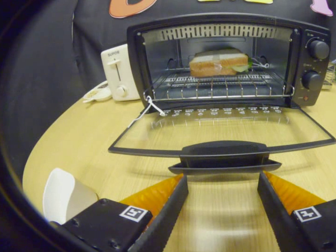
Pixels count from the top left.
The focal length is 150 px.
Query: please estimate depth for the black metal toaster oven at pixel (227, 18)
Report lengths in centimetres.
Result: approx. 15.3 centimetres
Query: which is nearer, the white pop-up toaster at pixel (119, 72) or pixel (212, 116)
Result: pixel (212, 116)
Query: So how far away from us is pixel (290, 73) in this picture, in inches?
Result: approx. 6.9 inches
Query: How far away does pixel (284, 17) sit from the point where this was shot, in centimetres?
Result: approx. 35.2 centimetres
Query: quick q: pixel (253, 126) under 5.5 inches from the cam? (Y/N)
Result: N
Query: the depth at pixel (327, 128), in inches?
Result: approx. 6.3 inches
